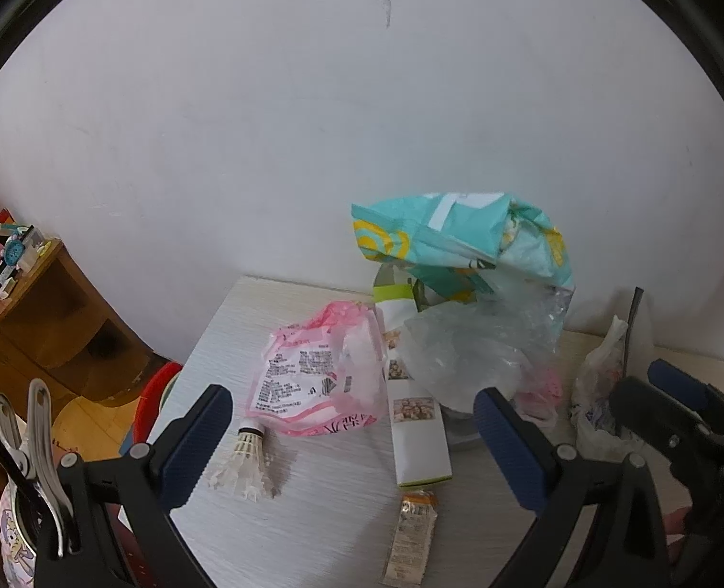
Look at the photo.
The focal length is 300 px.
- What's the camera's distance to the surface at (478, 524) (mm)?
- 188 mm.
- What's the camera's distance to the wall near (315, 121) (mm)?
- 231 mm.
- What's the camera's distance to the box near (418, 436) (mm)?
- 189 mm.
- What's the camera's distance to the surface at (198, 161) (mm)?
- 285 mm.
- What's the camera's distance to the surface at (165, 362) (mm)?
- 1132 mm.
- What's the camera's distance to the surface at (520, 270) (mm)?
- 180 mm.
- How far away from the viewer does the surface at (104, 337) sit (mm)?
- 1065 mm.
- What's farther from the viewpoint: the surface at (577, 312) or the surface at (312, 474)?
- I'd go with the surface at (577, 312).
